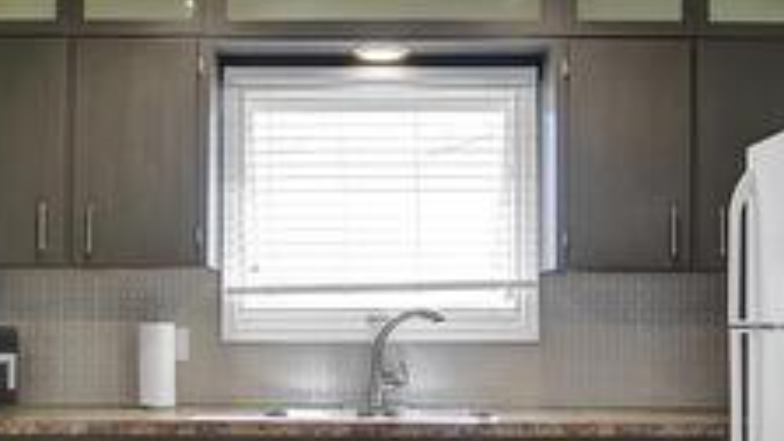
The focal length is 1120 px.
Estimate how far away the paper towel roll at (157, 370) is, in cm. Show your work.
Edges: (157, 321), (157, 409)
Physical size ≈ 30.6 cm
Size in the image = 409 - 321 = 88 px
Depth = focal length · physical size / size in the image = 1120 · 30.6 / 88 = 389.5 cm
